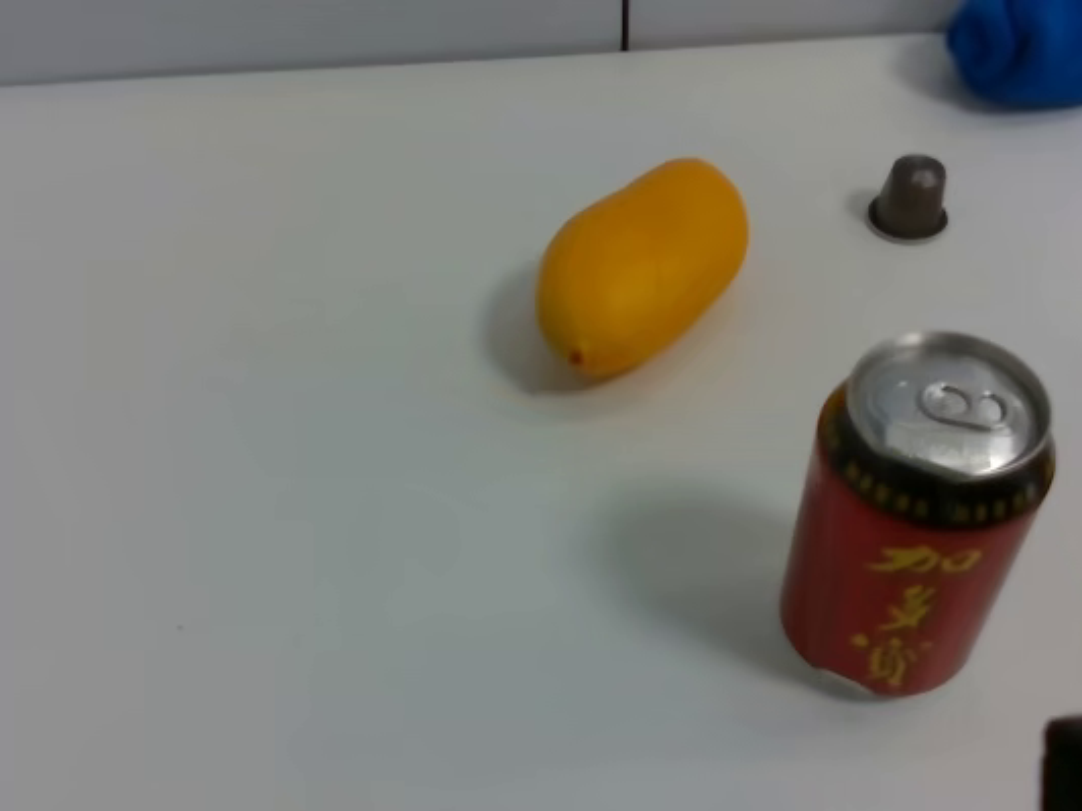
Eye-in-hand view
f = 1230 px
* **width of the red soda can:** 64 millimetres
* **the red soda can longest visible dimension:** 119 millimetres
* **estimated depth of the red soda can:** 335 millimetres
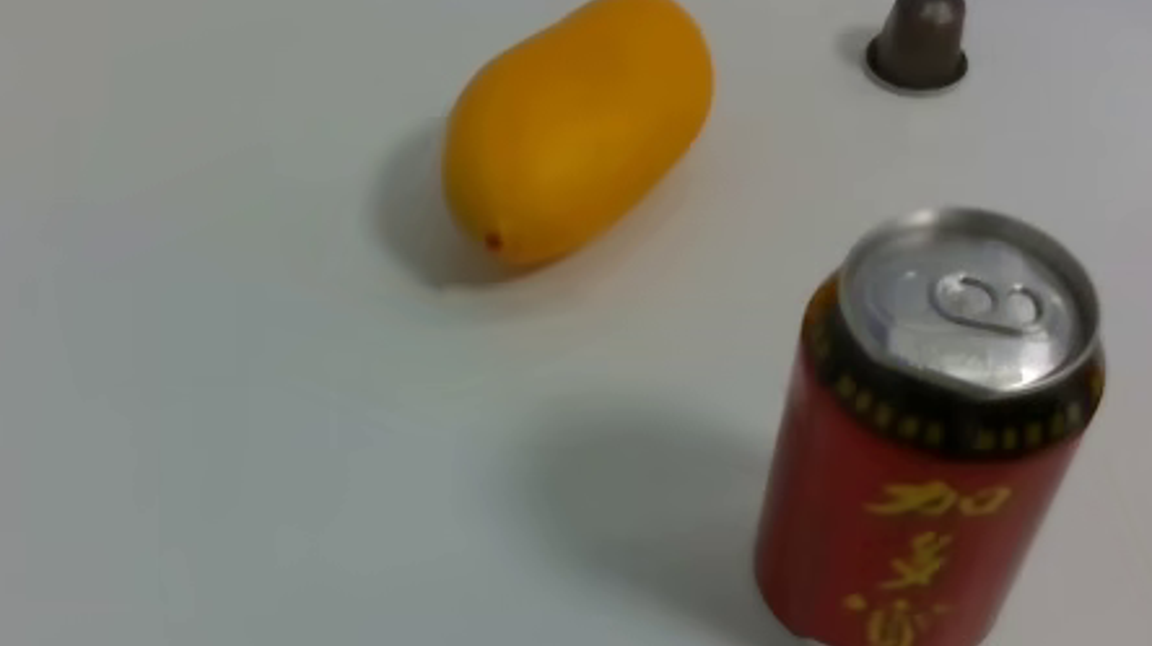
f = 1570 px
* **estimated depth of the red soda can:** 336 millimetres
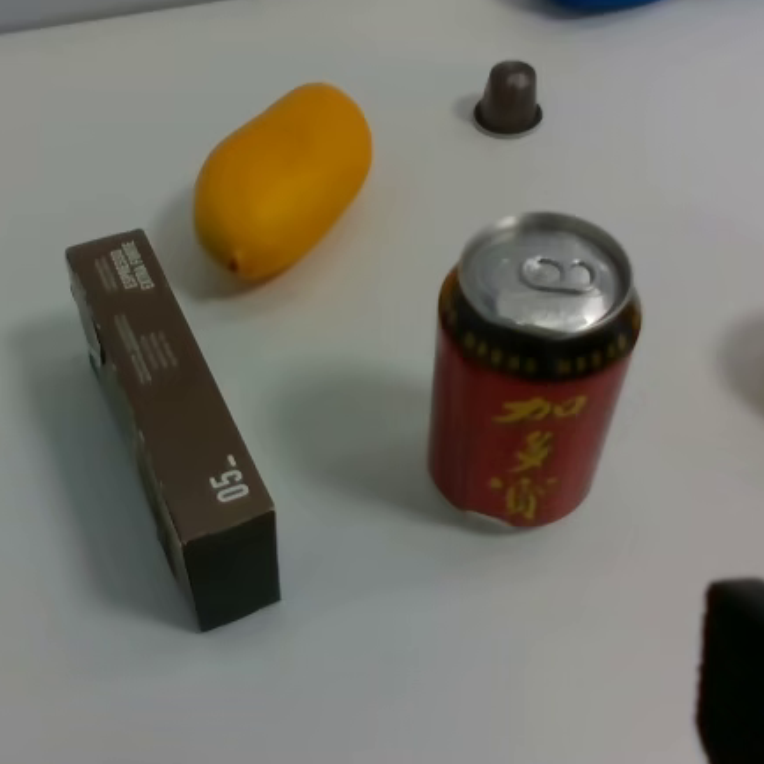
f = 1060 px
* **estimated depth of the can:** 339 millimetres
